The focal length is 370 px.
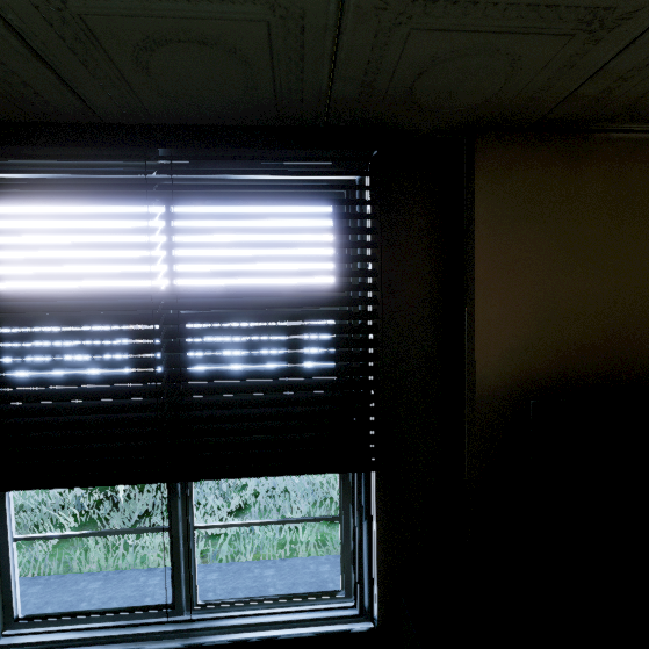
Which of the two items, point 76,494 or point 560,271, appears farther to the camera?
point 76,494

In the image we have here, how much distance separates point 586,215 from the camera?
1876 mm

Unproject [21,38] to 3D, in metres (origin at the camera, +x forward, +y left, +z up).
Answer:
(1.24, 0.96, 0.91)

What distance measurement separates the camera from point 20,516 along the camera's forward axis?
166 inches

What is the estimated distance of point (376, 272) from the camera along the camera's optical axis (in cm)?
185

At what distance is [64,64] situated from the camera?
1354 mm

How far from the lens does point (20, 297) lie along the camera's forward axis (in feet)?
5.64

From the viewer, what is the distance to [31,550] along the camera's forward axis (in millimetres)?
3752

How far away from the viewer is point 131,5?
1.12 m

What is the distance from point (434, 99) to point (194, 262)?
1273mm

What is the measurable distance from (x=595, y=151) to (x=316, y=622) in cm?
279

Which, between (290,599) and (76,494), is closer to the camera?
(290,599)

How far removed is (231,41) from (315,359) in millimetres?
1261

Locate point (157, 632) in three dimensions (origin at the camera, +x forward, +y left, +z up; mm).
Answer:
(1804, 841, -1549)

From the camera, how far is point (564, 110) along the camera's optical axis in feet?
5.62

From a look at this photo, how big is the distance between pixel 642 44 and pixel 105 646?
3417 millimetres

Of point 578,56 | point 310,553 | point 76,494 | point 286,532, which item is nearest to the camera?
point 578,56

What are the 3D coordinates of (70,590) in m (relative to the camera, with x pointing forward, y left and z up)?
(3.09, 2.17, -2.27)

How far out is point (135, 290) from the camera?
1.77 m

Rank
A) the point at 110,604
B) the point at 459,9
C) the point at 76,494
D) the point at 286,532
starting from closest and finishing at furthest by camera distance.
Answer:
1. the point at 459,9
2. the point at 110,604
3. the point at 286,532
4. the point at 76,494

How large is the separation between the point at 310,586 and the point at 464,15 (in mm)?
3715

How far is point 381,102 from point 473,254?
81 cm

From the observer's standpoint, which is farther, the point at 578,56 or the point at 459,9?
the point at 578,56
